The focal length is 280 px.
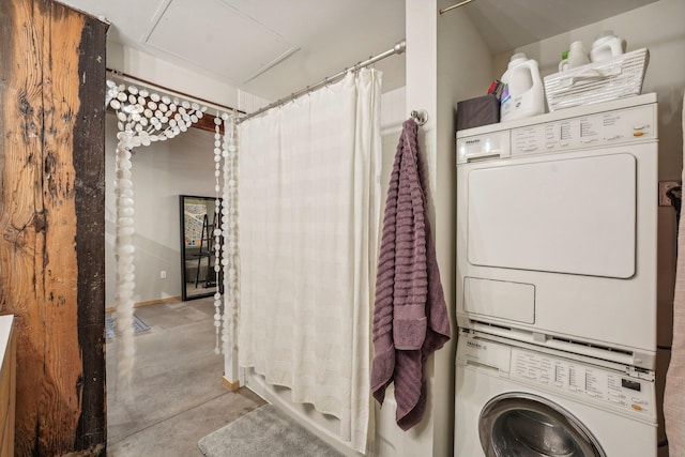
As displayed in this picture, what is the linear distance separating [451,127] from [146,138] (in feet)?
5.48

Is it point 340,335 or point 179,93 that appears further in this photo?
point 179,93

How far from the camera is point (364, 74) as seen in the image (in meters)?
1.33

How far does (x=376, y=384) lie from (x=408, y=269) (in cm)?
49

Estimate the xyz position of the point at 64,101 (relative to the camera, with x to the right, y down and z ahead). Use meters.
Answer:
(-1.35, -0.62, 1.38)

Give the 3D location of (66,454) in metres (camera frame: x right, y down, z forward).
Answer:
(-1.34, 1.10, 1.39)

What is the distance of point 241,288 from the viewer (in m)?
2.04

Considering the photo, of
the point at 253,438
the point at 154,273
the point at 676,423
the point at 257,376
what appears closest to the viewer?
the point at 676,423

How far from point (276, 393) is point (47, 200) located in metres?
1.70

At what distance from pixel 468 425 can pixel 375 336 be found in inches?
21.6

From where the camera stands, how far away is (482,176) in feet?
3.94

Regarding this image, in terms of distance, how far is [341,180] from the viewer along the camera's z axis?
1.41m

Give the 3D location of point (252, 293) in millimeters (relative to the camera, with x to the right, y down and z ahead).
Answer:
(-615, 444, 1933)

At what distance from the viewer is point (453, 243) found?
1354 millimetres

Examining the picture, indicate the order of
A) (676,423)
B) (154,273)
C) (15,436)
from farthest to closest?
(154,273), (15,436), (676,423)

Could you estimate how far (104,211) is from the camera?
1.49m

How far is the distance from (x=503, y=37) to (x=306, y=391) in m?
2.29

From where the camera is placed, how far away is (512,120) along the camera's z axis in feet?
3.91

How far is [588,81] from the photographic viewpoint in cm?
103

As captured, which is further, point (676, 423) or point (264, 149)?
point (264, 149)

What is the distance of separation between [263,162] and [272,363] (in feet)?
4.20

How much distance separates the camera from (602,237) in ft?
3.18

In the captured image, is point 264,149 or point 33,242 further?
point 264,149
